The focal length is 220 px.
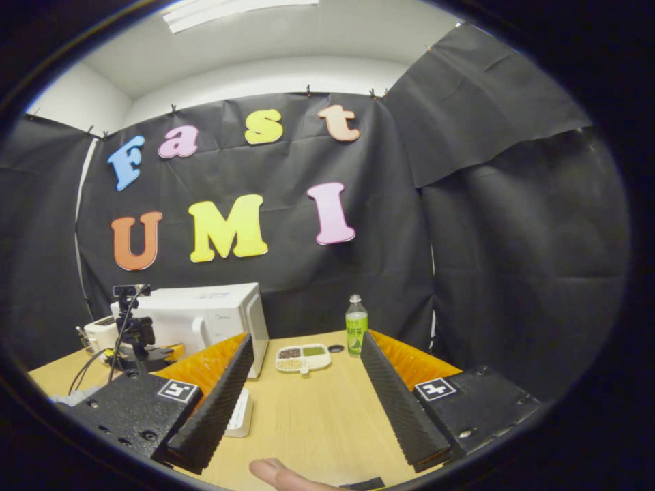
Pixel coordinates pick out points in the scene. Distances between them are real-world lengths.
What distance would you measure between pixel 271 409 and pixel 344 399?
0.159 m

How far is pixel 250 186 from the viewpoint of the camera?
34.21 inches

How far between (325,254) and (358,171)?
0.439 meters

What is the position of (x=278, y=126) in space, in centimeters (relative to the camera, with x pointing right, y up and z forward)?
(-21.9, 66.0, 89.7)

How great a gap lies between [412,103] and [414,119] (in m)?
0.107

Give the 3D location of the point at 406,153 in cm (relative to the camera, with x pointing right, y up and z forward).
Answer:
(39.7, 50.2, 92.3)

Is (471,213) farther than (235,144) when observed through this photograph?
No

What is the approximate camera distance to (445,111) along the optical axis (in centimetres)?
60.3

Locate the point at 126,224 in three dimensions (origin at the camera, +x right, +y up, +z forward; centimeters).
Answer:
(-91.5, 11.9, 68.3)

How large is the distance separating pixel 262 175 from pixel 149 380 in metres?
0.948

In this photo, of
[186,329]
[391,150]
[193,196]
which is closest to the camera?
[186,329]

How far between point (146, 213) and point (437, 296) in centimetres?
138.4

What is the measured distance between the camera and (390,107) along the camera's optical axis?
0.938m

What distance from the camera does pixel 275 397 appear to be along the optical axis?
0.375 metres

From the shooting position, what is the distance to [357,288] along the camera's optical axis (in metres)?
0.894

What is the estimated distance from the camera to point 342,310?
877 mm

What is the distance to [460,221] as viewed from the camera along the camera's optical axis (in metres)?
0.698

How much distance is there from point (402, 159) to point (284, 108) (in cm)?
66.0

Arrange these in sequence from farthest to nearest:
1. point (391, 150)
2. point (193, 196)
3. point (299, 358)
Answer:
point (391, 150) > point (193, 196) > point (299, 358)

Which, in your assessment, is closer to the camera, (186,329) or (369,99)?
(186,329)

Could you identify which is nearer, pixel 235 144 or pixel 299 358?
pixel 299 358

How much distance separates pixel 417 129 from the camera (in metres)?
0.801

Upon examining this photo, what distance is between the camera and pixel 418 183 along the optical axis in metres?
0.889
